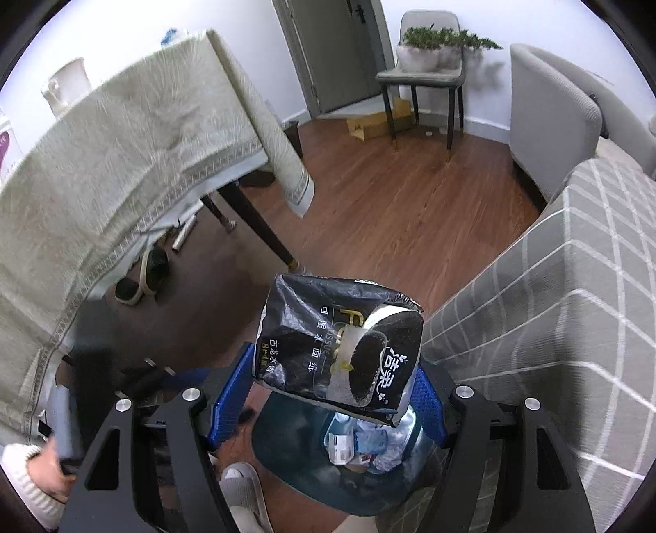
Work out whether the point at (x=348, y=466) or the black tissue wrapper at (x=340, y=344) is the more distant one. the point at (x=348, y=466)
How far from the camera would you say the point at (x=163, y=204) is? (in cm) 32.6 cm
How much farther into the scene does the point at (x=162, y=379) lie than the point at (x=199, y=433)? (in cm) 12.2 cm
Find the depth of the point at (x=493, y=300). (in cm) 17.0 cm
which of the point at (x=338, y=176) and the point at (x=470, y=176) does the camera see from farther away the point at (x=338, y=176)
